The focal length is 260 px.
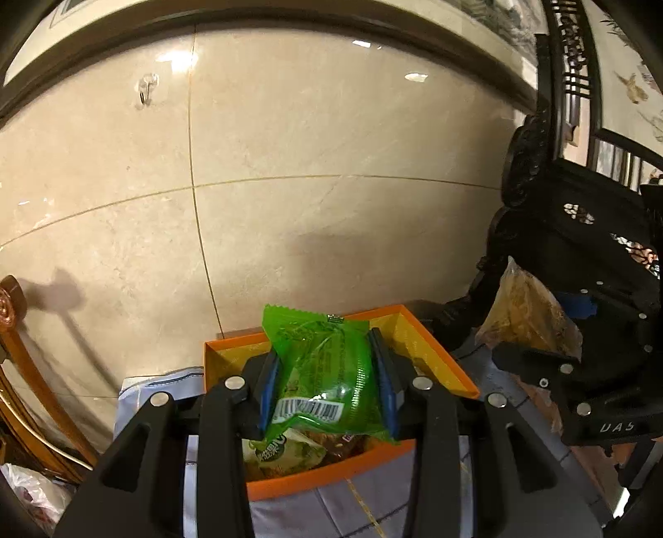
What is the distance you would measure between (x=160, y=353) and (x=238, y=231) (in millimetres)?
262

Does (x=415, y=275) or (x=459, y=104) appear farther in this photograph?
(x=415, y=275)

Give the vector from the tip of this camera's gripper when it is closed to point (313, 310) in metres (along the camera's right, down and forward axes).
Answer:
(-0.025, 0.026, 0.284)

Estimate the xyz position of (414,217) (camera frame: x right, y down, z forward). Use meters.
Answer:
(0.137, -0.090, 0.389)

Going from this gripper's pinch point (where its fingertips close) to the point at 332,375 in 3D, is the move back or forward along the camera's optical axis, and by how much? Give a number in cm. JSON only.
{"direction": "back", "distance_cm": 4.1}

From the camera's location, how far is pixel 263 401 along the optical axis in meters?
0.07

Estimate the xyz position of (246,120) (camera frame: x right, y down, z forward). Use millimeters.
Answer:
(-94, -176, 246)

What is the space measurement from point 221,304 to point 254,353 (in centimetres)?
8.8

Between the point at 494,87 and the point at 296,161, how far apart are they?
410 millimetres

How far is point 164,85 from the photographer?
0.19 metres

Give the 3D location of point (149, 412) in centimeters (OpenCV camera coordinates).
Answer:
(-5.6, 4.3, 5.6)

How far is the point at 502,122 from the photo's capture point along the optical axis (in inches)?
13.74

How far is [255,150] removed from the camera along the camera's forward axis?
0.880 ft

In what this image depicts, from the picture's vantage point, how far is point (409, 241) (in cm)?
41.0

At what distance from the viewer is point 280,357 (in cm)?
9.5

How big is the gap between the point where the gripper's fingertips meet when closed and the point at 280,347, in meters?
0.04

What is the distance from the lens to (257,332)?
398 millimetres

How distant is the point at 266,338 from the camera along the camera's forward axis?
1.197 ft

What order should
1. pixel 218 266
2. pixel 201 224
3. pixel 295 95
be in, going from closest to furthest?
pixel 295 95
pixel 201 224
pixel 218 266

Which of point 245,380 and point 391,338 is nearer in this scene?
point 245,380

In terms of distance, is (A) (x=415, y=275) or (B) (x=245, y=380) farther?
(A) (x=415, y=275)

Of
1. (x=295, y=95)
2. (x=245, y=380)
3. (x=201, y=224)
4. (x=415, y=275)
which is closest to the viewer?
(x=245, y=380)

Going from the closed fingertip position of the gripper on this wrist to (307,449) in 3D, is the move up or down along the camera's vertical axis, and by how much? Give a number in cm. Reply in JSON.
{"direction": "down", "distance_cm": 18.0}

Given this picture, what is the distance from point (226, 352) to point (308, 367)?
30.1 centimetres

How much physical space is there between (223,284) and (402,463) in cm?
36.7

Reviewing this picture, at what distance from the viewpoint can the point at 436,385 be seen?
74 mm

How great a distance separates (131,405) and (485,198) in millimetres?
774
